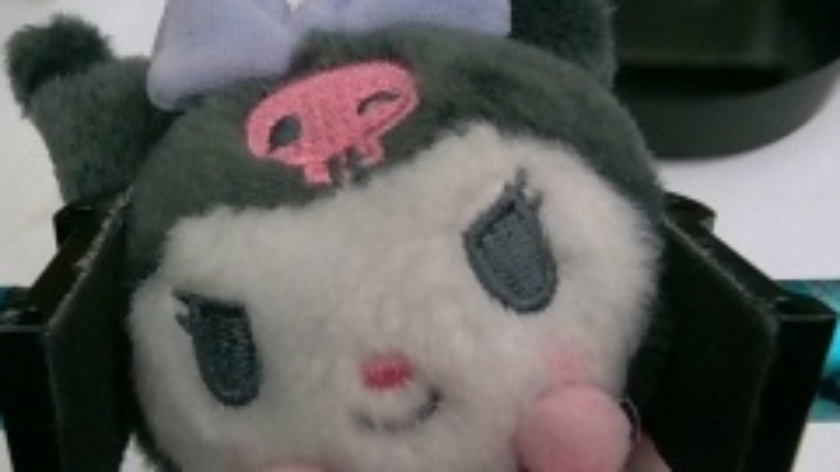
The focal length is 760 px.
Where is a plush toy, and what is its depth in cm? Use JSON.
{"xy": [369, 148], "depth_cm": 8.5}
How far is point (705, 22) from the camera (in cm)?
27.8
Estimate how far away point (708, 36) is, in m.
0.273
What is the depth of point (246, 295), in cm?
8.3
